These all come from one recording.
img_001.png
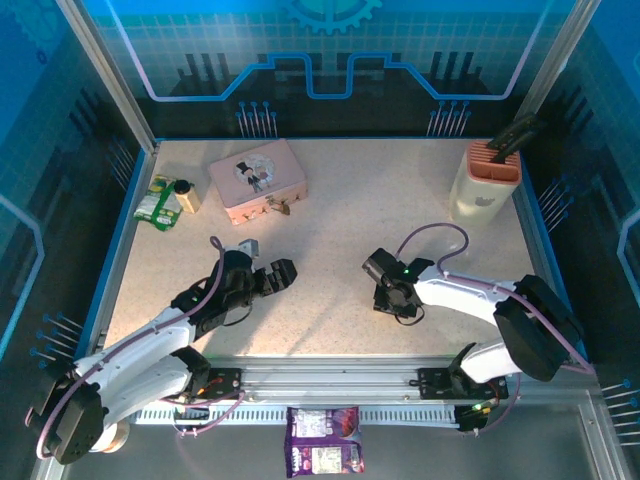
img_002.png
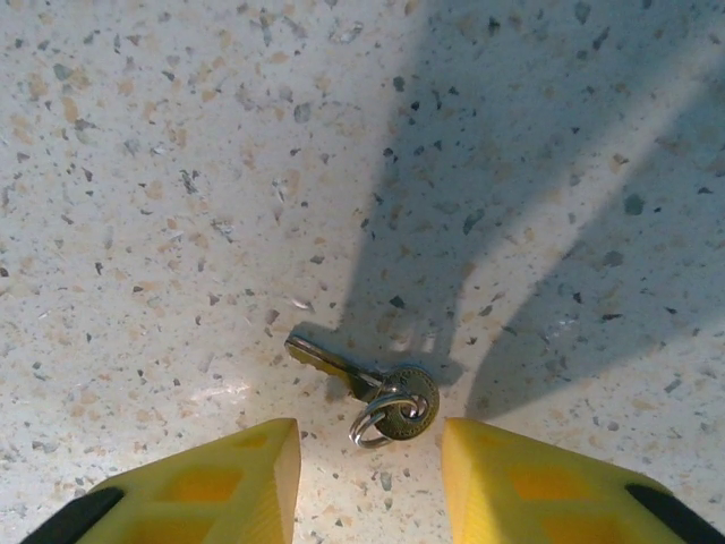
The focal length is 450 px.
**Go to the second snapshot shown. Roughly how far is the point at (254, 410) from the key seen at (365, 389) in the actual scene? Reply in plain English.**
I'd say 2.6 cm.

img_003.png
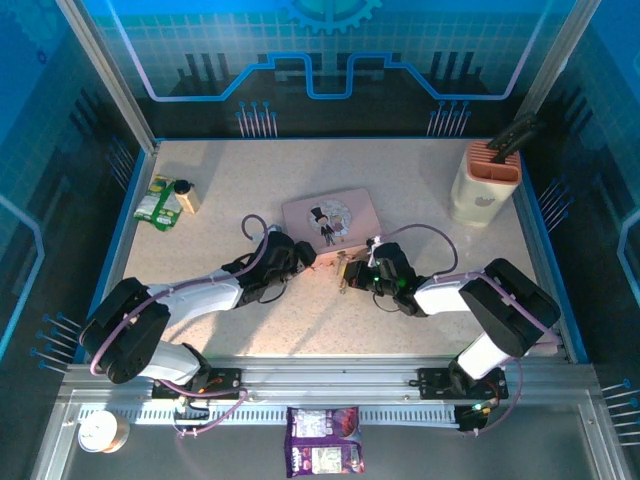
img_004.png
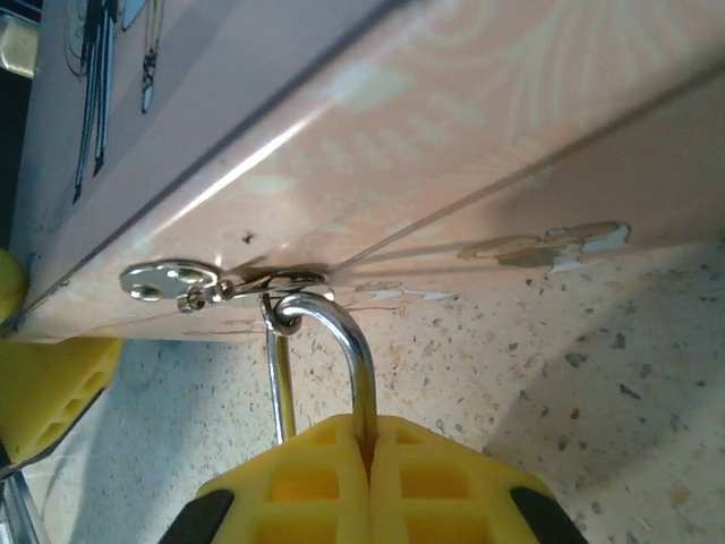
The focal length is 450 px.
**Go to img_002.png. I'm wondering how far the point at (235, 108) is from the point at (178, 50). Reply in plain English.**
I get 1.4 cm.

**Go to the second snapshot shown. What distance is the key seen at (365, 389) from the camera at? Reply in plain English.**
About 9.2 cm from the camera.

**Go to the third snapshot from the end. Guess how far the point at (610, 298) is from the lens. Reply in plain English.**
I'd say 8.4 cm.

